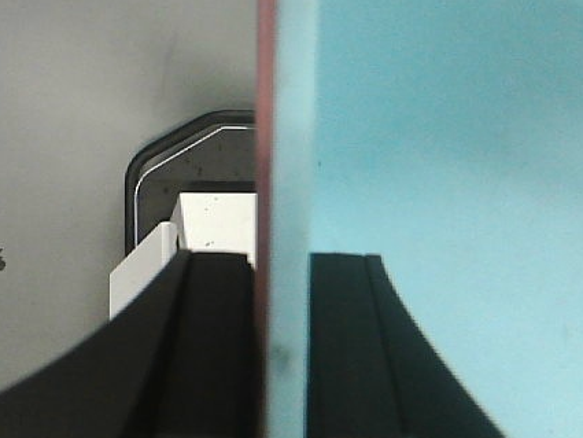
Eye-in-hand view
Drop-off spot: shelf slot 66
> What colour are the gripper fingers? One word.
Black
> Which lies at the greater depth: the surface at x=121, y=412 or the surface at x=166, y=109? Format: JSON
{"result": "surface at x=166, y=109"}
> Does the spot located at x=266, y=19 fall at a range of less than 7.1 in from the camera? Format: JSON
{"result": true}
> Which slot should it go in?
slot 66
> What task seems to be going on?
grasping an object by its edge
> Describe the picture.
A gripper's two dark fingers are on either side of a thin edge, with a light blue surface to the right and a white object by a dark, rounded-corner shape on a grey surface to the left.
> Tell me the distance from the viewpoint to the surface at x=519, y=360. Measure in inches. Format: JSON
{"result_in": 8.0}
